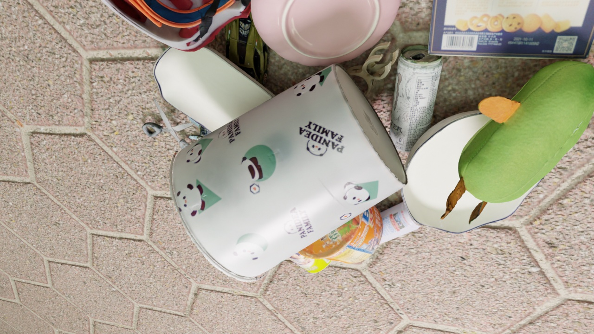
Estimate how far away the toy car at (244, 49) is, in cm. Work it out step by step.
Edge pixels: (229, 22), (263, 83)
Real span: about 10.7 cm
Span in pixels = sqrt((263 - 229)^2 + (83 - 22)^2) = 70 px
Focal length: about 430 px
Distance from the camera = focal length * real span / span in pixels = 430 * 10.7 / 70 = 65.7 cm
